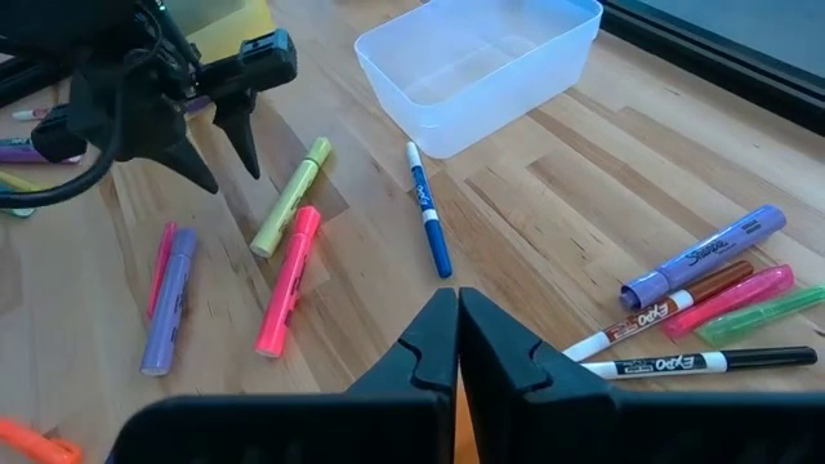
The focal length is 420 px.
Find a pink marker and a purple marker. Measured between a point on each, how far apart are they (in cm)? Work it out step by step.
Pink marker: pixel (768, 284), depth ≈ 25.1 cm
Purple marker: pixel (726, 244), depth ≈ 26.7 cm
Gap across the image ≈ 2.8 cm
Depth gap = 26.7 - 25.1 = 1.6 cm
Straight-line distance = √(gap across the image² + depth gap²) = √(2.8² + 1.6²) = 3.2 cm
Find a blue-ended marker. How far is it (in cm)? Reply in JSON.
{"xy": [422, 188], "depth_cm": 33.6}
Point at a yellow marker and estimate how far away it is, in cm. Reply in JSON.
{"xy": [271, 232], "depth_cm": 32.9}
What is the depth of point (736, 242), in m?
0.267
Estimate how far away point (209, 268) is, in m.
0.338
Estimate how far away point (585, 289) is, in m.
0.279
